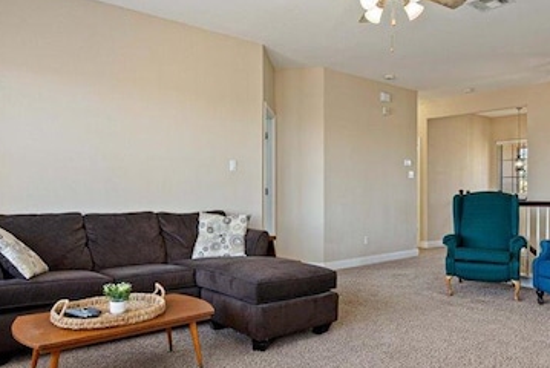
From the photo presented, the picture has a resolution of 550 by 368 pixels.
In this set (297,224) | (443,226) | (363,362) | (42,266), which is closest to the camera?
(363,362)

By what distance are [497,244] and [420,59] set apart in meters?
2.50

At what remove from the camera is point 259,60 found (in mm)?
5664

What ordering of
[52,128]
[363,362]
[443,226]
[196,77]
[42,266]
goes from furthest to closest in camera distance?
1. [443,226]
2. [196,77]
3. [52,128]
4. [42,266]
5. [363,362]

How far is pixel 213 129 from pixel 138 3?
54.8 inches

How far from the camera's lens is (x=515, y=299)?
4.72 m

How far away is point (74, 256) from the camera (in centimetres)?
406

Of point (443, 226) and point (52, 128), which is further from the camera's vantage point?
point (443, 226)

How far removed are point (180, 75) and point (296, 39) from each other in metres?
1.35

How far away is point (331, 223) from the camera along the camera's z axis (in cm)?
674

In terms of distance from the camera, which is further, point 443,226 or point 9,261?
point 443,226

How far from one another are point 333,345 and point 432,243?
661 centimetres

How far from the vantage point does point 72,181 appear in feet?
14.5

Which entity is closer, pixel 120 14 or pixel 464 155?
pixel 120 14

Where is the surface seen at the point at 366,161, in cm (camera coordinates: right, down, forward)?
(136, -33, 725)

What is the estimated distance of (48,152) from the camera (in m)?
4.30

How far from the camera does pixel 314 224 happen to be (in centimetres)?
667

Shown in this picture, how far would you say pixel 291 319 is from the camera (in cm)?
345

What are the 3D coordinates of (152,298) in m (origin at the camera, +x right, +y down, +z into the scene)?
(-0.74, 0.70, 3.09)

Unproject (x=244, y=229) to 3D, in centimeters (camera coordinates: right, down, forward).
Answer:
(-28, 42, 470)

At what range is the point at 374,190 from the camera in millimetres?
7348

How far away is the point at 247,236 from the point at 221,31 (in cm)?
218

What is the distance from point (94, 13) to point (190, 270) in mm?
2426
